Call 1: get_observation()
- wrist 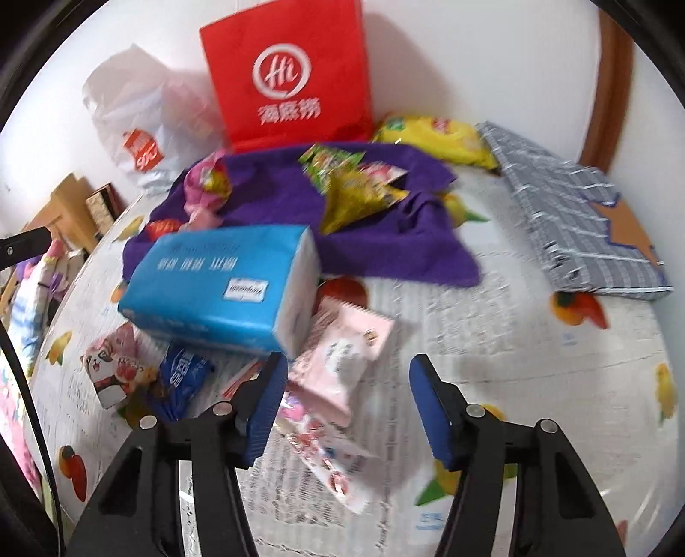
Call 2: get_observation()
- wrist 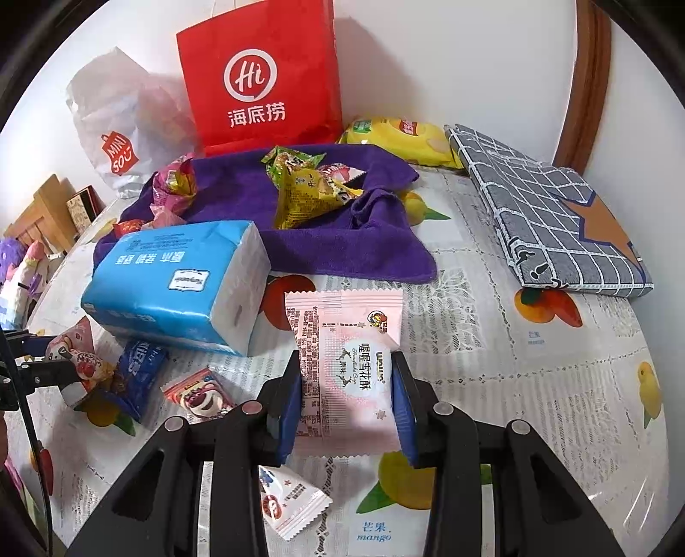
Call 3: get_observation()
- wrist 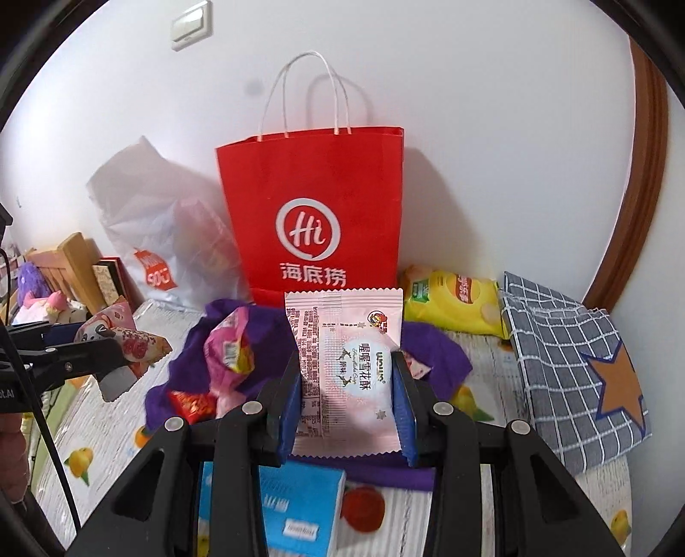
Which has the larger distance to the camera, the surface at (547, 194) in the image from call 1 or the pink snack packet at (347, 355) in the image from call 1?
surface at (547, 194) in the image from call 1
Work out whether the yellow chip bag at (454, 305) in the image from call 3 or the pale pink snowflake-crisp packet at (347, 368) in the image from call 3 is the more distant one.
yellow chip bag
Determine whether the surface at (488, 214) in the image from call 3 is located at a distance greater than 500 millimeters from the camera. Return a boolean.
False
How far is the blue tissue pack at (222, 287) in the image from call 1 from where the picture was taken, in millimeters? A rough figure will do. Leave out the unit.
149
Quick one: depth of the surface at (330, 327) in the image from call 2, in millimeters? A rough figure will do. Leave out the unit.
111
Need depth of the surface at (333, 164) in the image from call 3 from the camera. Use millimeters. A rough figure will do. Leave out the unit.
255
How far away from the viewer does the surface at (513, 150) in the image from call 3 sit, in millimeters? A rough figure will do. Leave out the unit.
293
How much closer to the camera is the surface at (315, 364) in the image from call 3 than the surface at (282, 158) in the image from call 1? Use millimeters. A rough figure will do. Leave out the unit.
239
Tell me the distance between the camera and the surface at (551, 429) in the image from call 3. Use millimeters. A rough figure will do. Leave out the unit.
204
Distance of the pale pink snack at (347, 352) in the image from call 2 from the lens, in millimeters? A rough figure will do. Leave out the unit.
104
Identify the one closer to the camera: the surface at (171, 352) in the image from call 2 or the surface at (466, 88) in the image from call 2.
surface at (171, 352) in the image from call 2
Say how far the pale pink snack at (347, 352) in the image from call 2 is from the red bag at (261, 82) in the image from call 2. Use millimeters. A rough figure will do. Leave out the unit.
366
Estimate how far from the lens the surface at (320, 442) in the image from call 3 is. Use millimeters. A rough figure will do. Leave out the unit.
98
